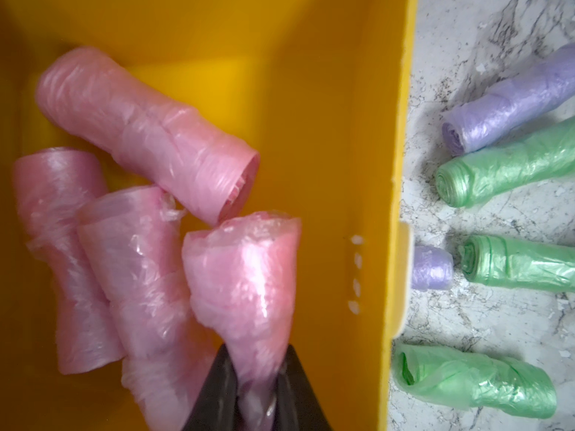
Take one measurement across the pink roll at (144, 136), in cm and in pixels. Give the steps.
Real size ≈ 3.7 cm
Endpoints: (124, 168), (170, 98)
Size in pixels = √((170 − 124)² + (168 − 98)²) = 84 px
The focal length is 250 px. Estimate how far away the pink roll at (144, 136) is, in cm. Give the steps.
Depth = focal length × real size ÷ size in pixels = 250 × 3.7 ÷ 84 = 11.0 cm
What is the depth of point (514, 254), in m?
0.199
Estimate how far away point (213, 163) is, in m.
0.103
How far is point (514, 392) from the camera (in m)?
0.203
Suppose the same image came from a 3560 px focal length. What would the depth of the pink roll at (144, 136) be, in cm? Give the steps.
Depth = focal length × real size ÷ size in pixels = 3560 × 3.7 ÷ 84 = 156.8 cm
